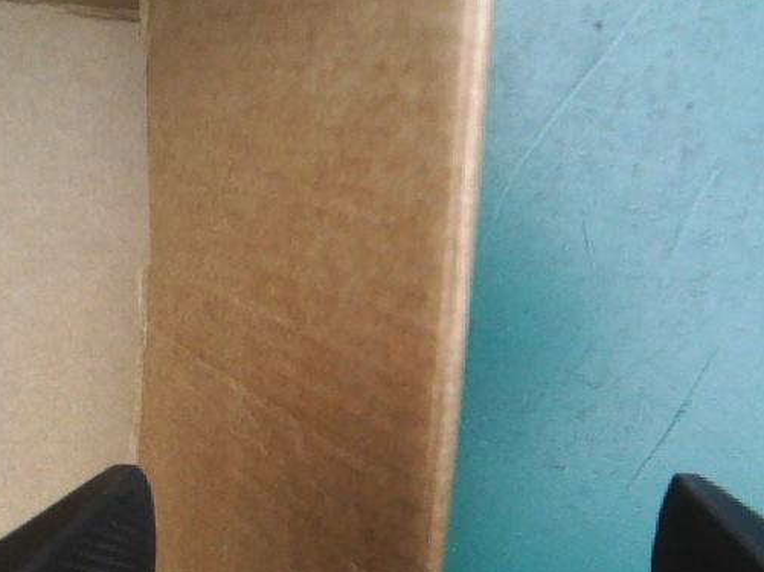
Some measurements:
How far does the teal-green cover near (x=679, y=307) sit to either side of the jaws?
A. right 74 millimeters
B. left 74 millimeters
A
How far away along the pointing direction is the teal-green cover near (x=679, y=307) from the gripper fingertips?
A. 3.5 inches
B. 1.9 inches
A
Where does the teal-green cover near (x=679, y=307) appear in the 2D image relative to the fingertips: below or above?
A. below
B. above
B
